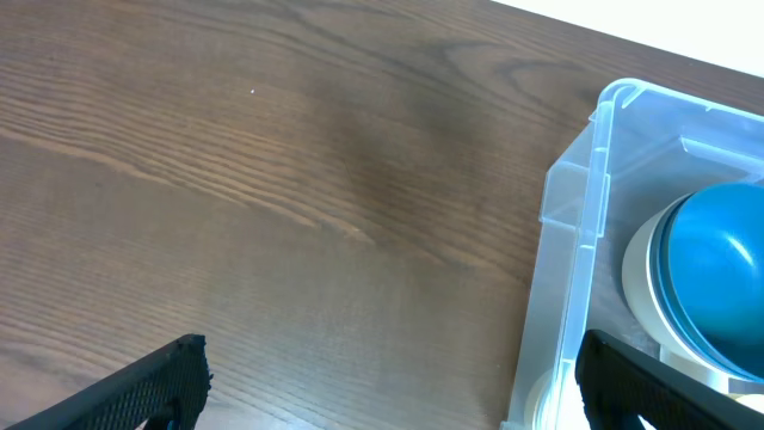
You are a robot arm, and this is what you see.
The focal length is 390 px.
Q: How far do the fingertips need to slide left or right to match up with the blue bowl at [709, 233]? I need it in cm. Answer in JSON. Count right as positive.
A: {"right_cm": 32.1}
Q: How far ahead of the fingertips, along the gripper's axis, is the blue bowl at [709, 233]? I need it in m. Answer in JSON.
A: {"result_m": 0.263}
